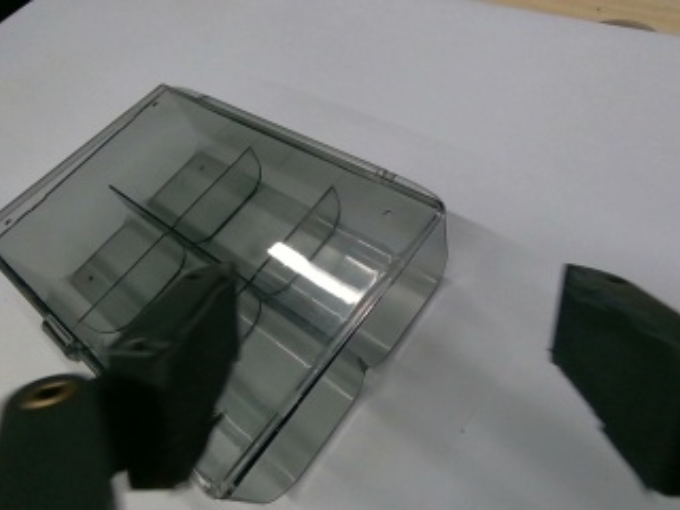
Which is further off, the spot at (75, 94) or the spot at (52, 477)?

The spot at (75, 94)

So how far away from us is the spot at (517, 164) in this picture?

About 22.8 cm

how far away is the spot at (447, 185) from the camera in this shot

About 23.2 cm

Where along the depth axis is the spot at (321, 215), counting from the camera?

About 23.9 cm

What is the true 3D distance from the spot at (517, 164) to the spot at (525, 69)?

About 7.2 cm

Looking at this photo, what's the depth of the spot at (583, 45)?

About 25.9 cm

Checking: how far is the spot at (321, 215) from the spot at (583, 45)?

About 18.0 cm

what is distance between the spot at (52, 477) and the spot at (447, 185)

About 21.0 cm

